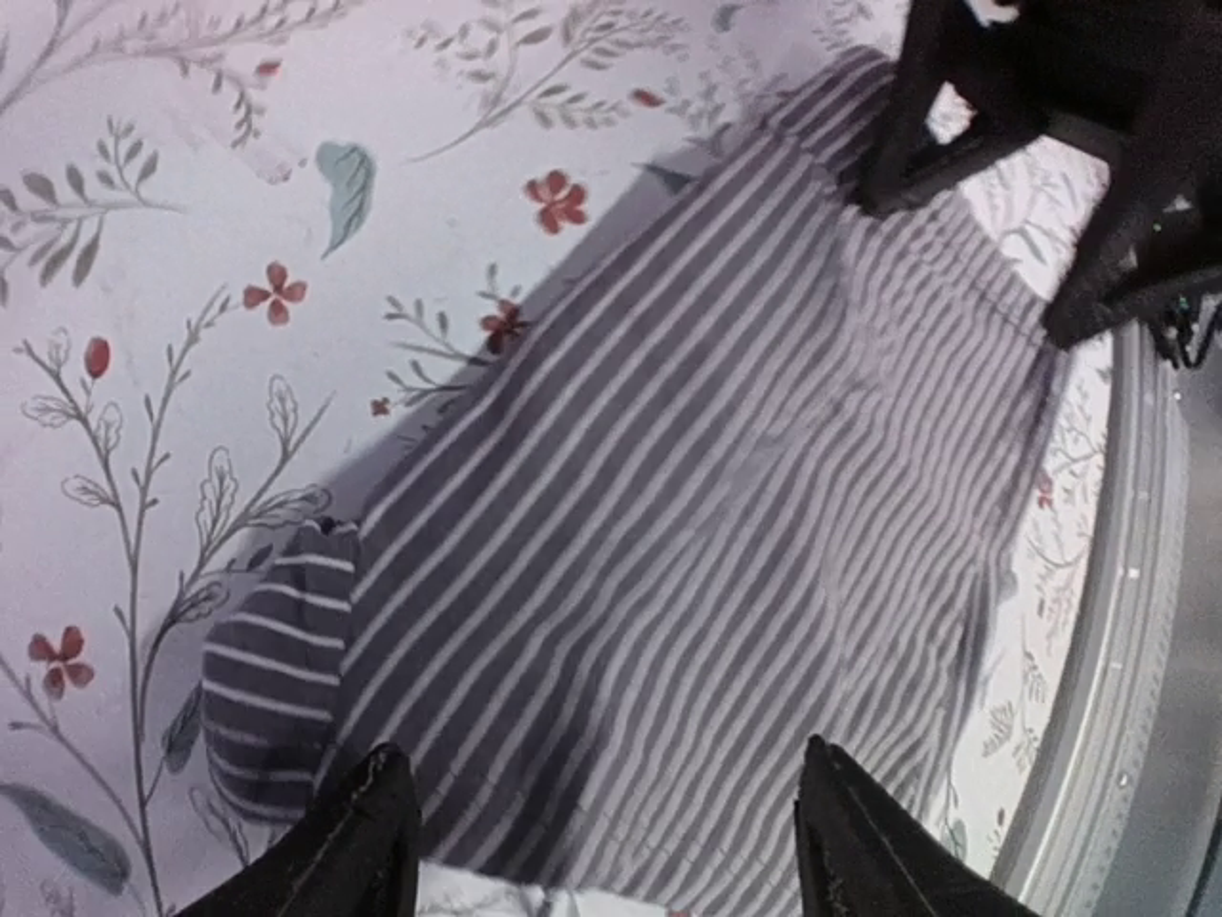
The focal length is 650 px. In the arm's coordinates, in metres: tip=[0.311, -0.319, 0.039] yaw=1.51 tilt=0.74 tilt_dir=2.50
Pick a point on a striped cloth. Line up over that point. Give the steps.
Striped cloth: at (701, 535)
Spot straight below the gripper: (536, 729)
Offset right in the picture ≈ 0.039 m
Offset up in the picture ≈ 0.039 m
Picture right, in the arm's axes = (cos(yaw), sin(yaw)) = (cos(1.51), sin(1.51)) = (0.061, 0.998)
Picture up, in the arm's axes = (-sin(yaw), cos(yaw)) = (-0.998, 0.061)
Move = offset right * picture right + offset up * picture up = 0.039 * (0.061, 0.998) + 0.039 * (-0.998, 0.061) = (-0.037, 0.041) m
Goal = tip + move = (0.311, -0.319) + (-0.037, 0.041) = (0.274, -0.278) m
Length of the move = sqrt((-0.037)^2 + 0.041^2) = 0.055 m
Lined up to begin with (within 0.02 m)? 0.055 >= 0.02, so no
